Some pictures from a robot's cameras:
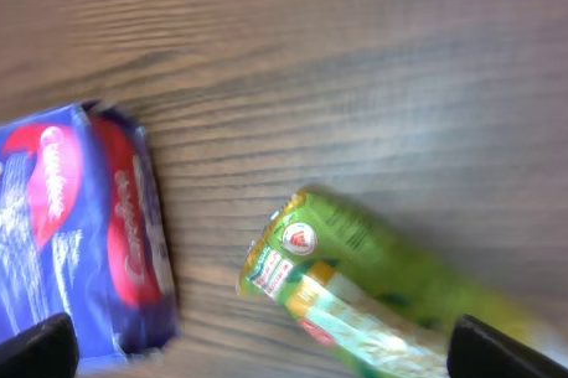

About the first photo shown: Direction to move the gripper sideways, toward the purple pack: left.
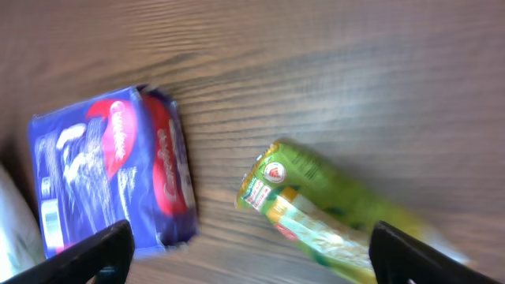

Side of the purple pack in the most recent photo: left.
